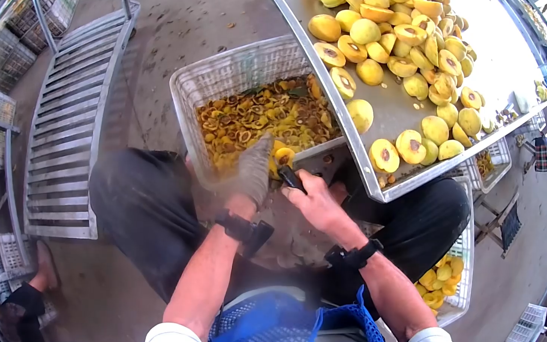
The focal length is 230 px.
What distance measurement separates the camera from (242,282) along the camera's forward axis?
0.392 metres

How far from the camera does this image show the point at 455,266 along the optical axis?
57.1cm

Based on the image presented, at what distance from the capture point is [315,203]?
0.370 meters

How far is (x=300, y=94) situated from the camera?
84.5 centimetres

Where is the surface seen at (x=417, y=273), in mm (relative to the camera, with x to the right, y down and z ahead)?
(300, 207, 375)

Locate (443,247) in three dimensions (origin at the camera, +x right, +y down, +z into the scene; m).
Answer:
(0.335, 0.144, 0.345)

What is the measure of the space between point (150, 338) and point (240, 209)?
253 mm

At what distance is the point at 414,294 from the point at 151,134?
95.1 centimetres

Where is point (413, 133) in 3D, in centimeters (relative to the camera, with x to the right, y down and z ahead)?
(28.1, -8.2, 40.2)

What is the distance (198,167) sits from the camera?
20.96 inches

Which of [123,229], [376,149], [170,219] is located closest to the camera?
[123,229]

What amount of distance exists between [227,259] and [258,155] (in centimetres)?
18.4

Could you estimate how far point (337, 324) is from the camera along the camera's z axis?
31.2 centimetres

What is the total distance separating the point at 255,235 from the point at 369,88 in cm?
38.7

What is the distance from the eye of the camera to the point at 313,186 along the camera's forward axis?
1.268 feet

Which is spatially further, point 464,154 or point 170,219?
point 464,154

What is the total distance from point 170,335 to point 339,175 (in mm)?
727

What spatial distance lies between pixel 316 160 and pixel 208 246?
567 millimetres

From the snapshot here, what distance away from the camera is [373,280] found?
1.065 ft

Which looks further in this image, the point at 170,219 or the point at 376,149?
the point at 376,149

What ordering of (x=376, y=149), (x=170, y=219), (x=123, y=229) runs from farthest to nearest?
1. (x=376, y=149)
2. (x=170, y=219)
3. (x=123, y=229)

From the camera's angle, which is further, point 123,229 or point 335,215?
point 335,215

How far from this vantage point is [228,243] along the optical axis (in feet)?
1.146
